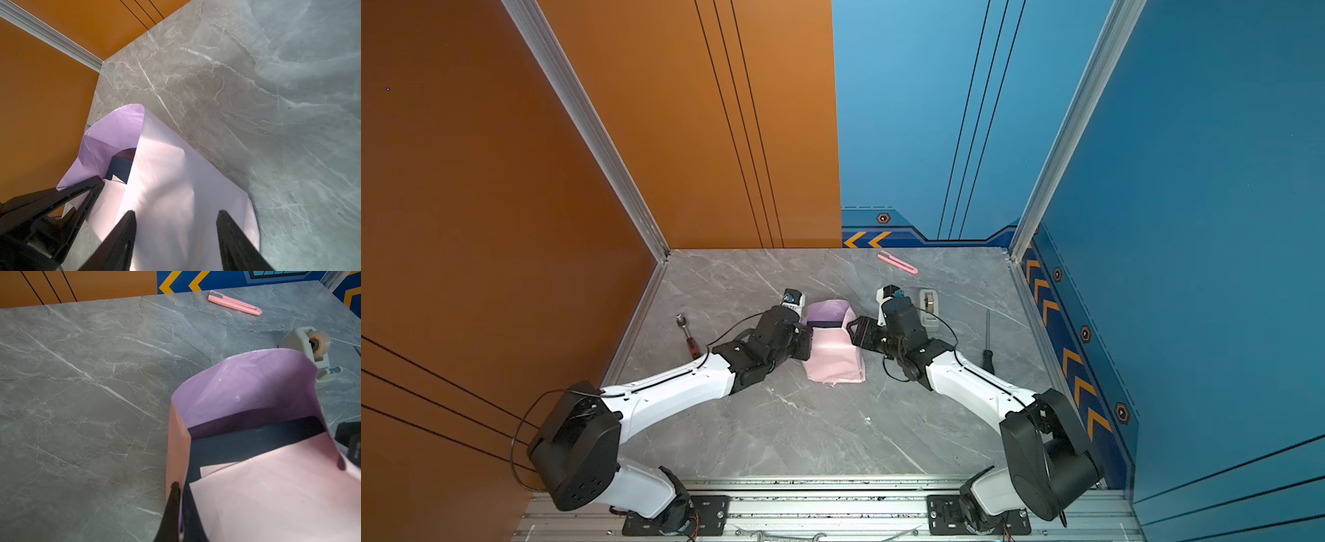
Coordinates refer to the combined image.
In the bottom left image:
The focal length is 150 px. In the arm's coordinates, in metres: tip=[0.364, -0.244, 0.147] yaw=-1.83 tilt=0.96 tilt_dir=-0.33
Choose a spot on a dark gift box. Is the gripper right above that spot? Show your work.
Dark gift box: pixel (239, 444)
Going straight down, the gripper lands at: (170, 491)
Offset right in the picture: about 0.045 m
Offset up in the picture: about 0.029 m
Picture right, in the arm's axes = (cos(yaw), sin(yaw)) = (cos(-1.83), sin(-1.83)) = (-0.256, -0.967)
Picture up, in the arm's axes = (-sin(yaw), cos(yaw)) = (0.967, -0.256)
Move = offset right * picture right + offset up * picture up = 0.045 * (-0.256, -0.967) + 0.029 * (0.967, -0.256) = (0.017, -0.051) m
New position = tip + move = (0.364, -0.244) + (0.017, -0.051) = (0.381, -0.295) m
Distance to move = sqrt(0.017^2 + (-0.051)^2) = 0.054 m
Lined up (within 0.02 m)? 0.054 >= 0.02, so no
